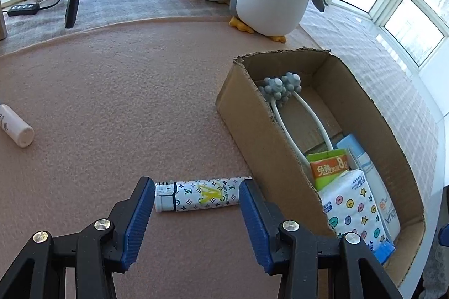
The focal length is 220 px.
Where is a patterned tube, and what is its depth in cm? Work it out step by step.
Location: (199, 195)
Opposite edges: (201, 180), (203, 209)
Size in the image = √((203 − 201)² + (209 − 180)²) = 29 px
Real size ≈ 2.3 cm
Depth = focal length × real size ÷ size in the image = 220 × 2.3 ÷ 29 = 17.4 cm
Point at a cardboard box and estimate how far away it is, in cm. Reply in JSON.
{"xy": [231, 110], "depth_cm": 19.2}
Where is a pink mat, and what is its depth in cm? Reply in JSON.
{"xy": [88, 96], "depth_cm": 19.6}
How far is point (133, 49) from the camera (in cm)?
24.4
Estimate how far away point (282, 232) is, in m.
0.073
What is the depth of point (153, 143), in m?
0.186
